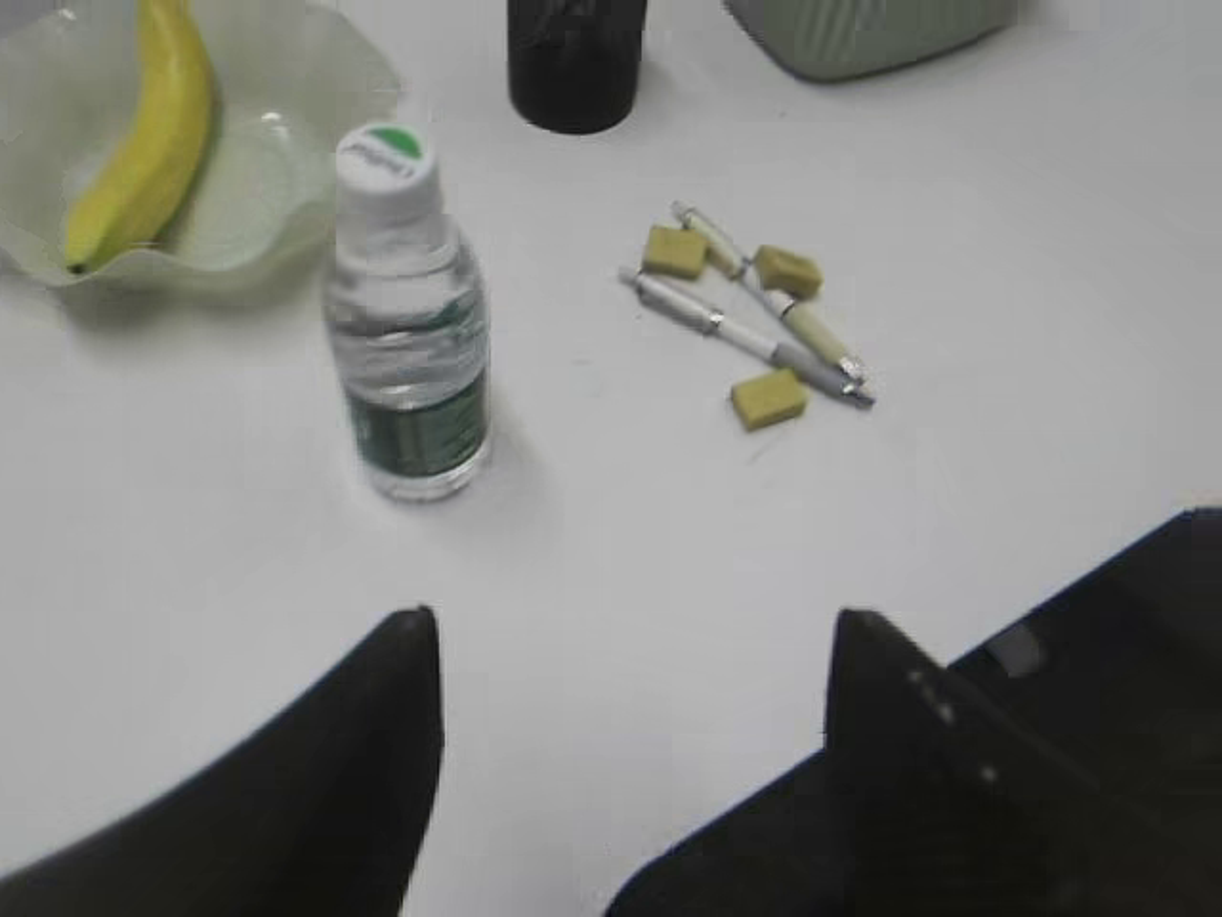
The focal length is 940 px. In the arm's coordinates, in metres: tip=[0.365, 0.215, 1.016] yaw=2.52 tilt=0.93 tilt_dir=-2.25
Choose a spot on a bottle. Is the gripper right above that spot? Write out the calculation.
Bottle: pixel (405, 325)
Where the gripper would land: (561, 903)
Offset right in the picture ~ -0.063 m
Offset up in the picture ~ 0.162 m
Picture right, in the arm's axes = (cos(yaw), sin(yaw)) = (cos(2.52), sin(2.52)) = (-0.813, 0.582)
Picture up, in the arm's axes = (-sin(yaw), cos(yaw)) = (-0.582, -0.813)
Move = offset right * picture right + offset up * picture up = -0.063 * (-0.813, 0.582) + 0.162 * (-0.582, -0.813) = (-0.043, -0.168) m
Goal = tip + move = (0.365, 0.215) + (-0.043, -0.168) = (0.322, 0.047) m
Distance to move = sqrt((-0.043)**2 + (-0.168)**2) = 0.173 m
Lined up (within 0.02 m)? 0.173 >= 0.02, so no
